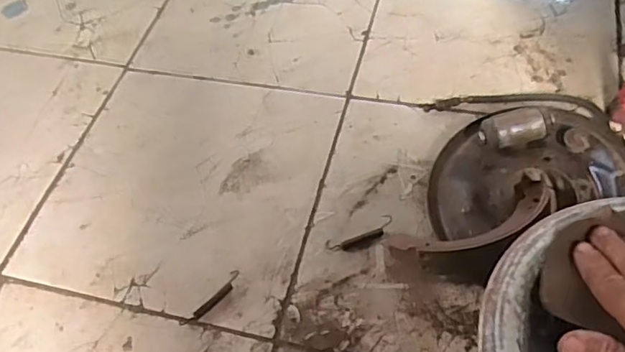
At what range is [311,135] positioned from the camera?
83.6 cm

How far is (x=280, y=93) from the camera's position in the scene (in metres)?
0.878

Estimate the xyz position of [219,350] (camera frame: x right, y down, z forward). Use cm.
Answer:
(-11.3, 21.3, 66.9)

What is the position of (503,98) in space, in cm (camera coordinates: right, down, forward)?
(29.4, -11.9, 84.3)

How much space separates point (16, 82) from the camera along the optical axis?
36.46 inches

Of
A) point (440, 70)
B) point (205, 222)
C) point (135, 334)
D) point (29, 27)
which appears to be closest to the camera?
point (135, 334)

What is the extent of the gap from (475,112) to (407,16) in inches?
9.17

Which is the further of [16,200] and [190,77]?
[190,77]

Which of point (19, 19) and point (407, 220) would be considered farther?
point (19, 19)

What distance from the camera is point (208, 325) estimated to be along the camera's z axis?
0.687 m

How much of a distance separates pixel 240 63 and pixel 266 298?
0.417 meters

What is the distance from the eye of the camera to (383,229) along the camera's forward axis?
0.729 metres

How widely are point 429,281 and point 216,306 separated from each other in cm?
27.1

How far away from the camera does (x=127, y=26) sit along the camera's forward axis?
99.7 cm

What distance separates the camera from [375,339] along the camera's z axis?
2.174 ft

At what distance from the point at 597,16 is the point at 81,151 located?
868 mm

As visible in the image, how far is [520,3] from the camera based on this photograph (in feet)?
3.093

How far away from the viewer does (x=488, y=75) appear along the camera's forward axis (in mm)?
864

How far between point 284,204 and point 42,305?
34.3 cm

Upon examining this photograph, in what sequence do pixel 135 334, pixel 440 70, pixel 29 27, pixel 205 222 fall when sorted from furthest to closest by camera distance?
pixel 29 27 > pixel 440 70 > pixel 205 222 > pixel 135 334

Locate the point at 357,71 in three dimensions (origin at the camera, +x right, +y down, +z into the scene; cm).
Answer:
(7.3, -17.1, 89.8)

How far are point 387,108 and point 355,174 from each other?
0.128 meters

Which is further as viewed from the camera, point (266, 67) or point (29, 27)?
point (29, 27)
